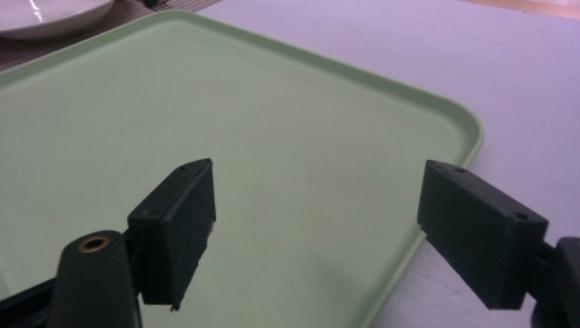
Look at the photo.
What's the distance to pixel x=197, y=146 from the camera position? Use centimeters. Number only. 21.4
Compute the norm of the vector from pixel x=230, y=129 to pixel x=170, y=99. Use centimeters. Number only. 7.2
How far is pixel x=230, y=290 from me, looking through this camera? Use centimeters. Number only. 14.8
